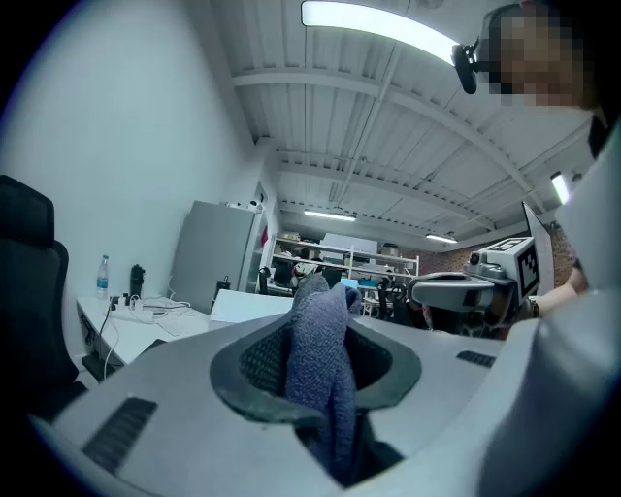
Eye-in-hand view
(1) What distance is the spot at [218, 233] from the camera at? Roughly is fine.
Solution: Around 0.9 m.
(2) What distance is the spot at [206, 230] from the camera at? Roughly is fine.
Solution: Around 0.9 m.
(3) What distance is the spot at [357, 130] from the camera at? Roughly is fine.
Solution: Around 1.6 m.
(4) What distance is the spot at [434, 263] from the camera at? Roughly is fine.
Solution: Around 3.9 m.
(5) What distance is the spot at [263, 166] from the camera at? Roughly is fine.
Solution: Around 1.8 m.
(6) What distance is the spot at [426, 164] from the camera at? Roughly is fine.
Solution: Around 1.7 m.
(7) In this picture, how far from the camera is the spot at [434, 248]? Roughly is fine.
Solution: Around 3.9 m.
